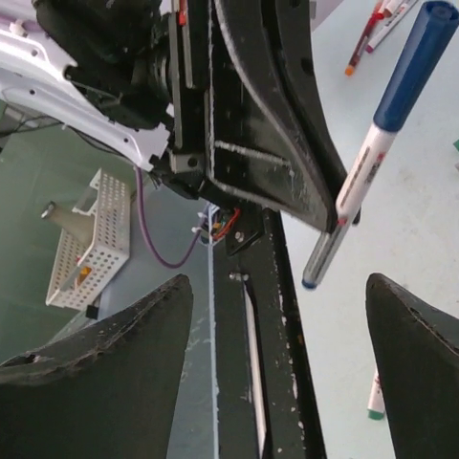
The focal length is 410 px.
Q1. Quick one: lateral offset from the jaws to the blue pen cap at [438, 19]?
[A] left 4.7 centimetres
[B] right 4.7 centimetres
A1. [B] right 4.7 centimetres

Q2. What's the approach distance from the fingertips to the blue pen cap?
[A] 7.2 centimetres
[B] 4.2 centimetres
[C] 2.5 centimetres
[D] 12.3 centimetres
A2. [B] 4.2 centimetres

